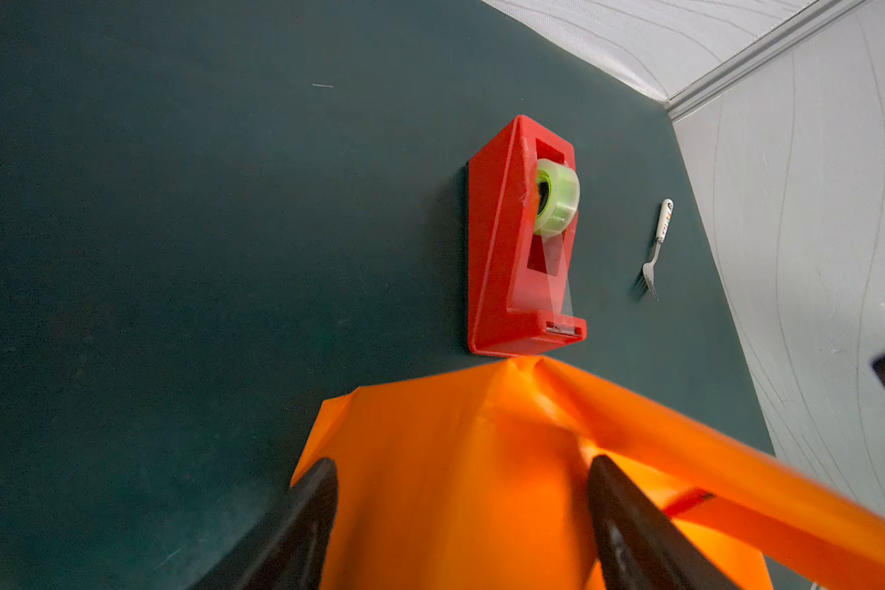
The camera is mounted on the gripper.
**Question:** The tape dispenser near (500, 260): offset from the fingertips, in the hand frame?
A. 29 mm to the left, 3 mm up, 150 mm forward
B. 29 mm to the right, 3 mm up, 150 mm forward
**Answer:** B. 29 mm to the right, 3 mm up, 150 mm forward

